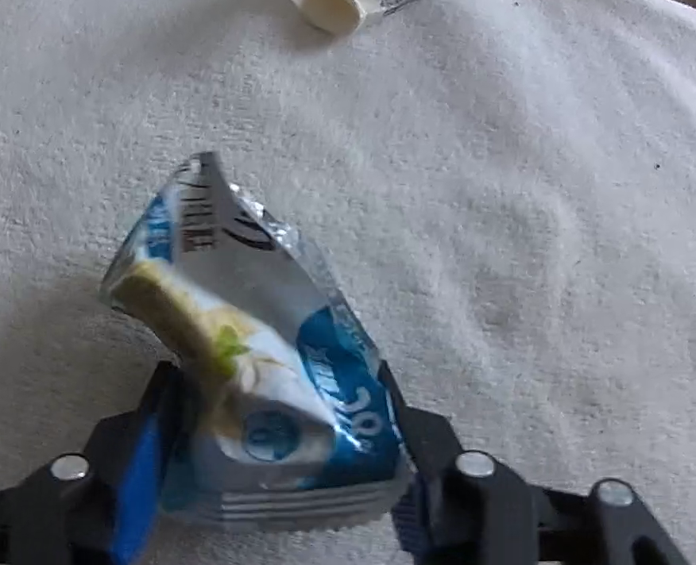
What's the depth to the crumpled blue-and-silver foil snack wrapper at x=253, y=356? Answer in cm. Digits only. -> 9.0
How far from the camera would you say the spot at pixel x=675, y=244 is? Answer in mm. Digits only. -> 163
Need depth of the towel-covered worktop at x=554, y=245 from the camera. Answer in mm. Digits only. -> 154
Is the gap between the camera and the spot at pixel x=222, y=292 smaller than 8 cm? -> no
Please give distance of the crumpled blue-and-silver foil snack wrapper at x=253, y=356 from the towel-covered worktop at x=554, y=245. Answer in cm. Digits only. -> 11.1
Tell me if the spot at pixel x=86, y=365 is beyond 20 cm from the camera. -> no
